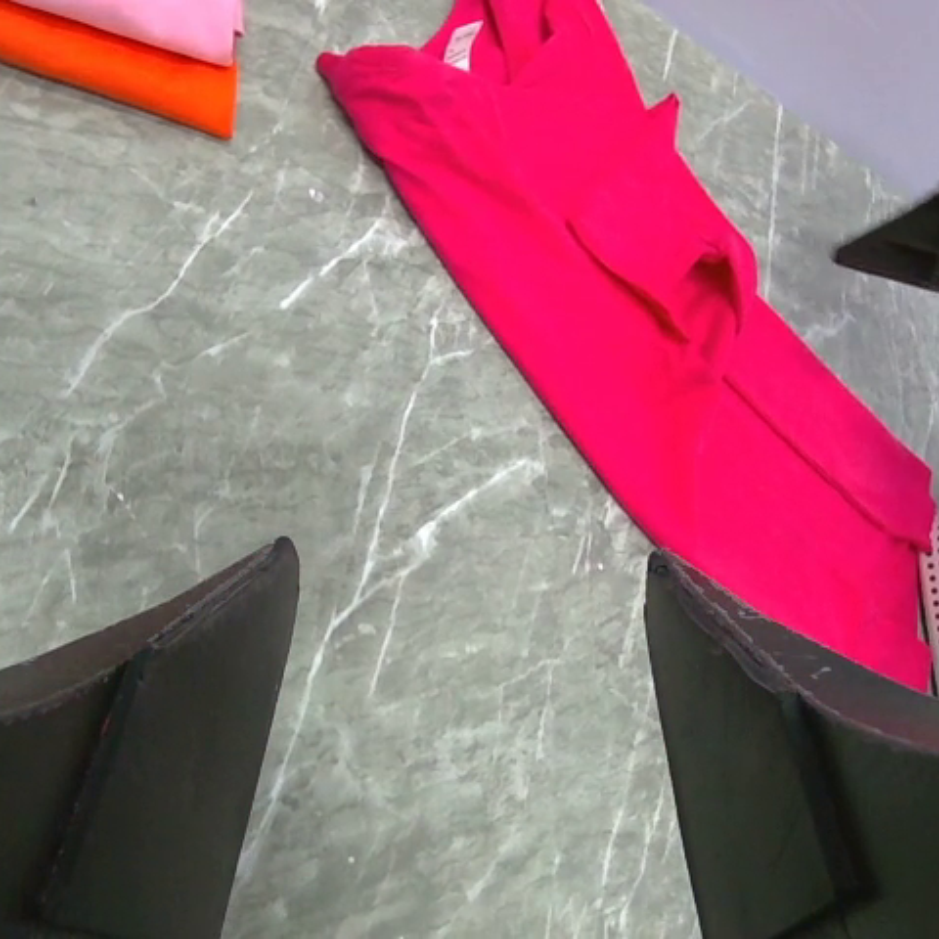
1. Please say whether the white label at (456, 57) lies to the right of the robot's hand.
no
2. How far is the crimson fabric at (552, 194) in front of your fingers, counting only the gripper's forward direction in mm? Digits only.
356
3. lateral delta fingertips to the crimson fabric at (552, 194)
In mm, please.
34 right
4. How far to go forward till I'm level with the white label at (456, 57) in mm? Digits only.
388
